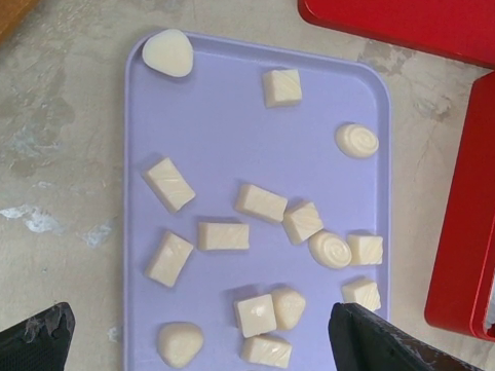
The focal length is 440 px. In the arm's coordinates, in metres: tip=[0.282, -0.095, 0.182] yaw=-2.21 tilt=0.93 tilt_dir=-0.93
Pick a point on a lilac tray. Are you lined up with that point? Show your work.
Lilac tray: at (198, 117)
Going straight down, the gripper lands at: (132, 282)
Offset right in the image ≈ 0.045 m
Offset up in the image ≈ 0.118 m
Image right, in the arm's axes = (cos(yaw), sin(yaw)) = (cos(-2.21), sin(-2.21)) = (-0.597, -0.803)
Image up, in the arm's axes = (-sin(yaw), cos(yaw)) = (0.803, -0.597)
Move = offset right * image right + offset up * image up = 0.045 * (-0.597, -0.803) + 0.118 * (0.803, -0.597) = (0.068, -0.107) m
Target = tip + move = (0.282, -0.095) + (0.068, -0.107) = (0.350, -0.202) m
Length of the move = sqrt(0.068^2 + (-0.107)^2) = 0.127 m
Lined up (within 0.02 m)? 0.127 >= 0.02, so no
